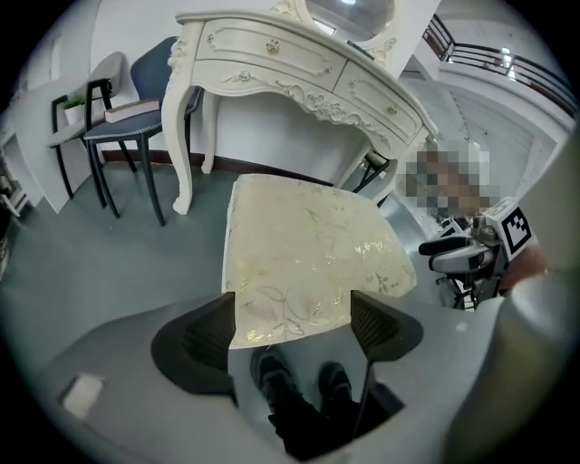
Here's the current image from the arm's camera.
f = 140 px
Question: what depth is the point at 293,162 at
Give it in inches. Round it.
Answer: Roughly 35 in from the viewpoint.

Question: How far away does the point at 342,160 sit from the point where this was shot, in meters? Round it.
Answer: 0.89 m from the camera.

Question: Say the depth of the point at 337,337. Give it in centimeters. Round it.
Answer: Roughly 47 cm.

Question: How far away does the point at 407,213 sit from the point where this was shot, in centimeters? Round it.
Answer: The camera is 181 cm from the point at 407,213.

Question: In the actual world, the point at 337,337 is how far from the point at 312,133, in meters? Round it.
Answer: Somewhere around 1.08 m.

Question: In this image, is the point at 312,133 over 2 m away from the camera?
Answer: no

